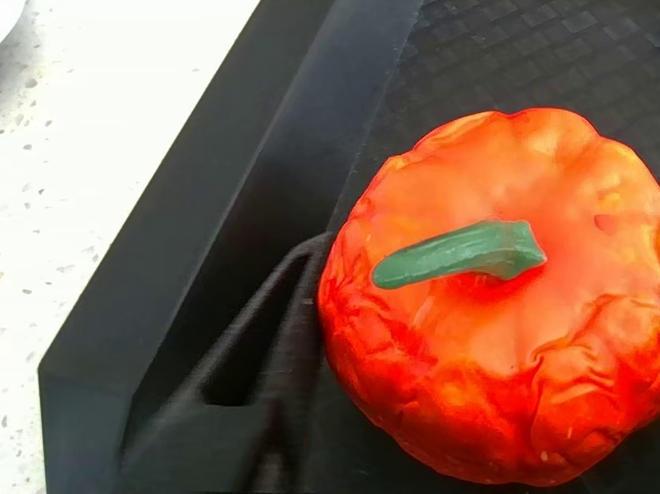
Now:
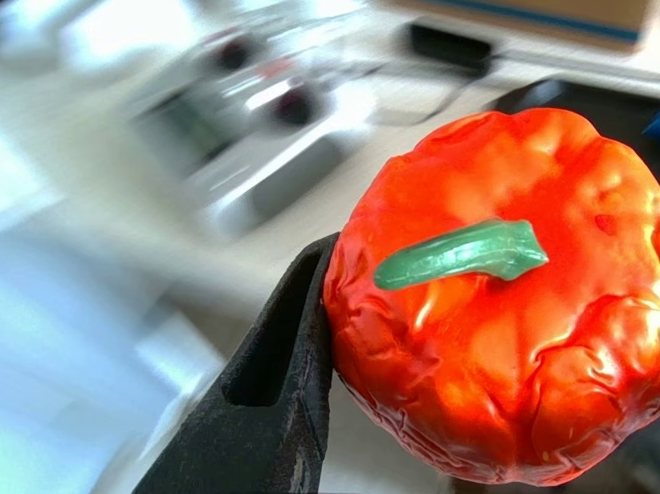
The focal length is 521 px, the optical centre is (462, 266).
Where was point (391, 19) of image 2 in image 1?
out of view
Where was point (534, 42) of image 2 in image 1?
out of view
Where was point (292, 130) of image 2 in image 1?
out of view
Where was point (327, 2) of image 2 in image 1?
out of view
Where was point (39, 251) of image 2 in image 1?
out of view
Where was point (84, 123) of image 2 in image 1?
out of view
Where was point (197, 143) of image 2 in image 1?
out of view
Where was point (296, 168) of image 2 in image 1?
out of view
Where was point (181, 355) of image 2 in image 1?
out of view
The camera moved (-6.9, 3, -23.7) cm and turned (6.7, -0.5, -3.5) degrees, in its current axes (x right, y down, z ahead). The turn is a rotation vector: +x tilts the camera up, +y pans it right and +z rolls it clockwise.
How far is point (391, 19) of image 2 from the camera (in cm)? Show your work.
Match in image 1: out of view, so can't triangulate
Depth by eye ~ 56.7 cm
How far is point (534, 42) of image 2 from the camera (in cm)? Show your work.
Match in image 1: out of view, so can't triangulate
Depth by eye ~ 53.5 cm
